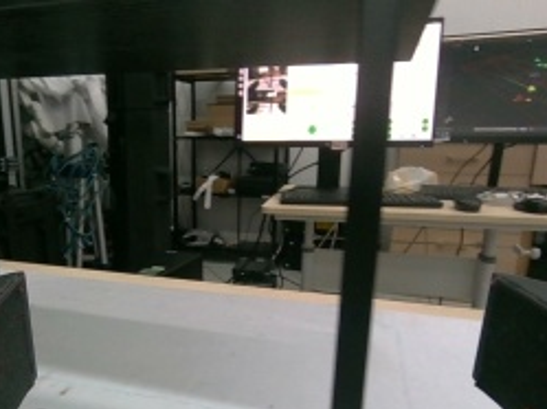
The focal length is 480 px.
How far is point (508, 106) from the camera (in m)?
1.371
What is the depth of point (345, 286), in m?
0.169
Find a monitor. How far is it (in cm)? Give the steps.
Pixel: (530, 82)
Edge pixels: (534, 31), (534, 141)
Apparent size = 141 - 31 = 110 px
True size ≈ 30.2 cm
Depth = focal length × true size / apparent size = 480 × 30.2 / 110 = 131.8 cm
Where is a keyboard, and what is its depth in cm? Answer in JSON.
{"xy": [299, 194], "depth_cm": 143.6}
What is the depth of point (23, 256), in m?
1.984
